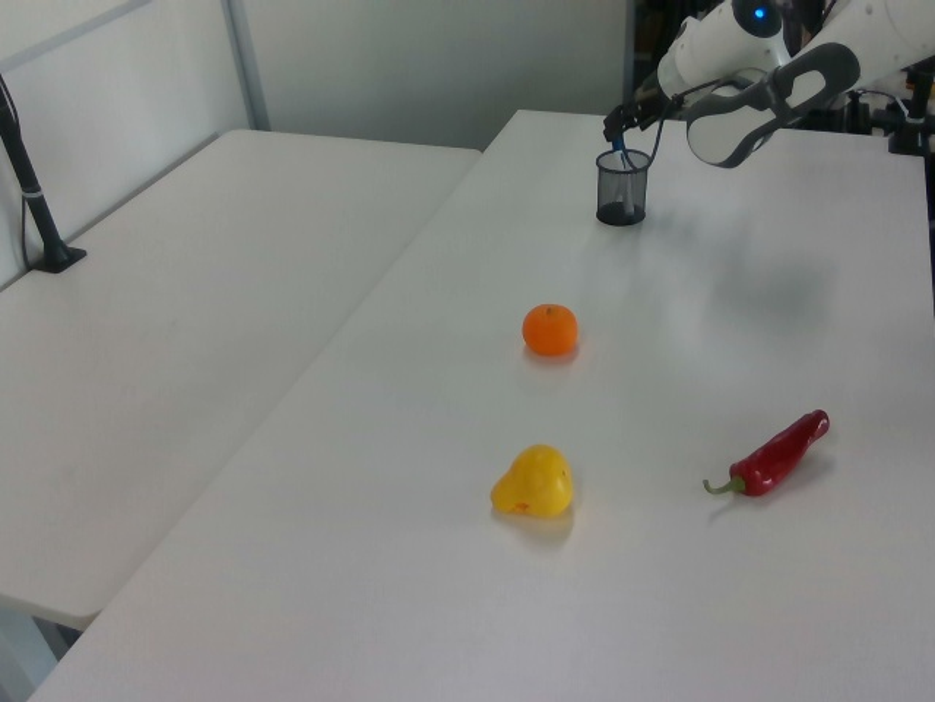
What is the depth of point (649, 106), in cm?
133.5
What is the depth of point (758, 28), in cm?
113.1
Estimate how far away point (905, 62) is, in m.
0.992
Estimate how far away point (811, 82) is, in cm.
103.3
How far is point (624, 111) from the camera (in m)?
1.349
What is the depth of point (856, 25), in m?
0.988
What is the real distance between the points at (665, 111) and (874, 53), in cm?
37.4
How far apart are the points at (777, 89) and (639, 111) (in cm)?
31.4
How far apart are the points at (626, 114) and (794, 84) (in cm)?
33.6
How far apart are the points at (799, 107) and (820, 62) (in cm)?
6.2
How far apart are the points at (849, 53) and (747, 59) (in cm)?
18.7
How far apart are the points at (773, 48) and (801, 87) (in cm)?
13.0
